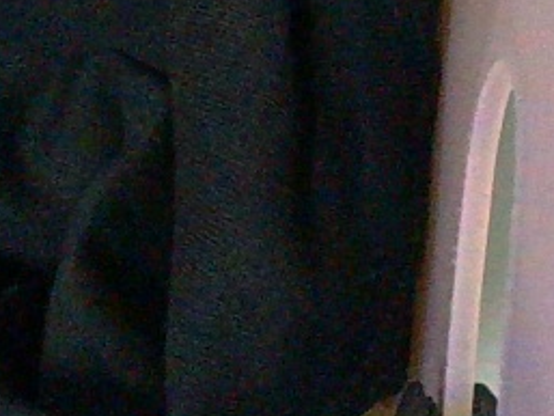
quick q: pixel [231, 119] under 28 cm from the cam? Yes
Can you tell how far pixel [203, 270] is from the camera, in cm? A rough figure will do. 12 cm
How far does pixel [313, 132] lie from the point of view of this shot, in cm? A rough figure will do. 13 cm
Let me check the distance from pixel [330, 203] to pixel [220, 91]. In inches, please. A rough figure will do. 1 in
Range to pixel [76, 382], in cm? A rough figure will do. 15 cm
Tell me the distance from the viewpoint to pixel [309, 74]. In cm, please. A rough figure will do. 12 cm
